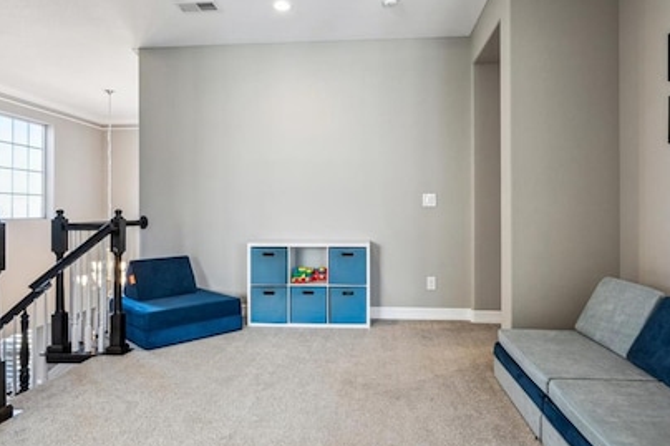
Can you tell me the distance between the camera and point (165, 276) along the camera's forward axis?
4005mm

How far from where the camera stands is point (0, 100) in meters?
5.71

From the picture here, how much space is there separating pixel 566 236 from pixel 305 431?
197 cm

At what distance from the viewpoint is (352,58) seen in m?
4.21

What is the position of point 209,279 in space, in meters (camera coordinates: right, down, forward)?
(-1.24, 0.55, 4.40)

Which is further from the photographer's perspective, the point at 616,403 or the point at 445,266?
the point at 445,266

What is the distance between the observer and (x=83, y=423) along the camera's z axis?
220cm

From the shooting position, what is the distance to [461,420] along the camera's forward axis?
2218mm

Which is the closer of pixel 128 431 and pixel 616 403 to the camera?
pixel 616 403

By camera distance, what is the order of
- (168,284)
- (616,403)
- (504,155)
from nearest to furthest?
(616,403) → (504,155) → (168,284)

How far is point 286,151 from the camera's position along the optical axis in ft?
14.1

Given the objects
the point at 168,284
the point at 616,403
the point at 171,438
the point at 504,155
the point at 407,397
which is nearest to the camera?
the point at 616,403

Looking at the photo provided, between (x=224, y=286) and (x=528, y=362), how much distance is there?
3020 millimetres

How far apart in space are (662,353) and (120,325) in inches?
130

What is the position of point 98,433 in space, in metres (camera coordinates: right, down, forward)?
(-1.11, 0.99, 2.12)

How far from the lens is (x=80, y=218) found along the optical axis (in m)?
7.27

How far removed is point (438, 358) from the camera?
123 inches

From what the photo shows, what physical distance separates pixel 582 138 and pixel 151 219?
383 cm

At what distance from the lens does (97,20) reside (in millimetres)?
3718

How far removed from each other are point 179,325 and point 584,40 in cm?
352

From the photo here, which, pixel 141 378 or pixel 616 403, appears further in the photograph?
pixel 141 378

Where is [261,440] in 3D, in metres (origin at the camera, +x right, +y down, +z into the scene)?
(-0.34, 0.99, 2.04)

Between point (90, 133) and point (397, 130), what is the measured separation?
5.85 m
